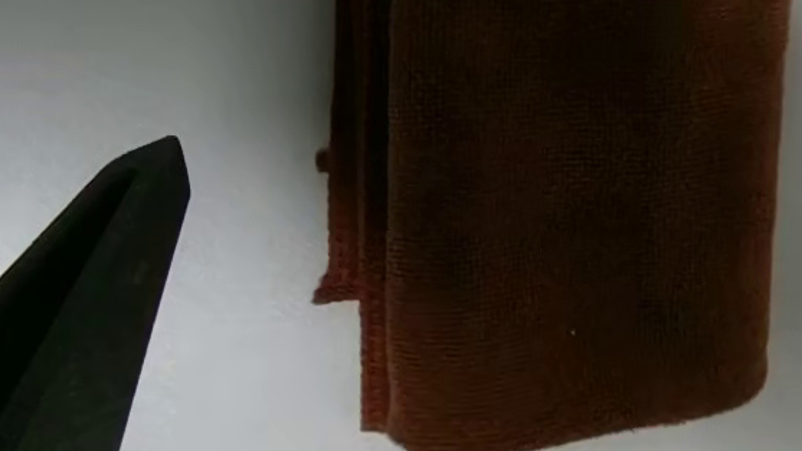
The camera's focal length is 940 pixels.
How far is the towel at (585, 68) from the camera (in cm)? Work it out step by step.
Real span ≈ 9.5 cm
Edge pixels: (336, 53), (782, 81)
Apparent span = √((782 − 336)² + (81 − 53)²) = 447 px
Depth = focal length × real span / apparent span = 940 × 9.5 / 447 = 20.0 cm
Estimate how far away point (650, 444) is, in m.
0.254
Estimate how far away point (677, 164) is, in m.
0.193
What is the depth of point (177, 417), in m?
0.214
